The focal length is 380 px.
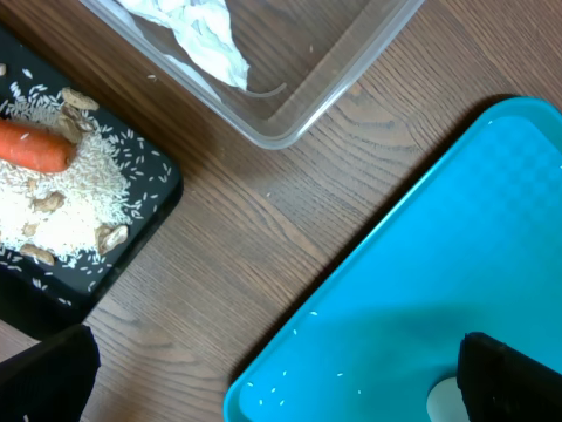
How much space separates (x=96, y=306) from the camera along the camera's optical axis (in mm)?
341

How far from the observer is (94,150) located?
298 mm

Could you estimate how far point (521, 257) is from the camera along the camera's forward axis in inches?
14.02

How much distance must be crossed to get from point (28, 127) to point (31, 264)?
0.120 m

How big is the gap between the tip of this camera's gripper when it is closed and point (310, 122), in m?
0.149

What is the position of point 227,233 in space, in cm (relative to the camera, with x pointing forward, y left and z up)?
(33.2, 4.6, -2.0)

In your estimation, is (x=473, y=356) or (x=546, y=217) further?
(x=546, y=217)

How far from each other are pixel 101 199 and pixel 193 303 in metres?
0.121

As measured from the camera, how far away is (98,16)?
27.5 cm

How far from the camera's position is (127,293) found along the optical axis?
0.340 m

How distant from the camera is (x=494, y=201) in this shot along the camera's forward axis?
1.115 ft

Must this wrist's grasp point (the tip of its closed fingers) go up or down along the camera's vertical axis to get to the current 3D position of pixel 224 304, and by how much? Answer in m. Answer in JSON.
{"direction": "down", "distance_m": 0.052}

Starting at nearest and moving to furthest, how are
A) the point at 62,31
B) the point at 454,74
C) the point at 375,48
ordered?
the point at 375,48 < the point at 62,31 < the point at 454,74

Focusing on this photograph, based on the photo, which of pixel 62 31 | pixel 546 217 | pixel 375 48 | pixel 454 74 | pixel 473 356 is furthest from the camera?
pixel 546 217

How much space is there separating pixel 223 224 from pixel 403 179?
16.1 centimetres

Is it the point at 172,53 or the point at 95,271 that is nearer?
the point at 172,53

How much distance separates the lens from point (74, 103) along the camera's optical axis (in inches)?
11.32

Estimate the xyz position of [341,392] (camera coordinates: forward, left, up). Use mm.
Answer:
(380, -60, -181)

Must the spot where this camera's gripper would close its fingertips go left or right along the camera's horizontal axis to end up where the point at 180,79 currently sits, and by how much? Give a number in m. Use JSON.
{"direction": "left", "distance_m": 0.073}

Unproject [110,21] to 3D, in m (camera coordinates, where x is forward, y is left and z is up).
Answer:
(0.274, 0.124, 0.137)

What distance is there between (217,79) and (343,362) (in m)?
0.284

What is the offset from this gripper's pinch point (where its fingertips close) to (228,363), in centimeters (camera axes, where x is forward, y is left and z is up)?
(27.2, 4.9, -11.4)

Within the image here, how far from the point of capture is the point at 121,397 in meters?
0.368

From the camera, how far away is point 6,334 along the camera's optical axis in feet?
1.115

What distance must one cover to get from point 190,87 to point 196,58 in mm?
38

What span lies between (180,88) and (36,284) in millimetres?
210
